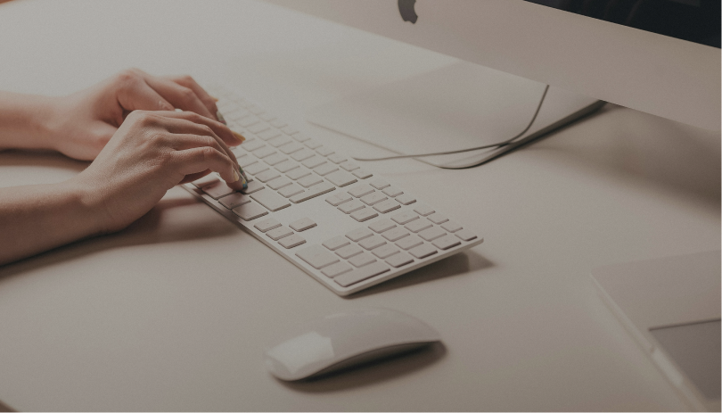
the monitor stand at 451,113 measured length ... 28.4 cm
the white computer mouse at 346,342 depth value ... 62.2 cm
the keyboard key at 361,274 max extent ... 3.9 cm
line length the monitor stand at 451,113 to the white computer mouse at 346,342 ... 37.2 cm
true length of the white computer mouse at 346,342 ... 10.9 cm
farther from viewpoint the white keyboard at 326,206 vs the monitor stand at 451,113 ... the monitor stand
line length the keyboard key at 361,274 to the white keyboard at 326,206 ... 9.1 cm
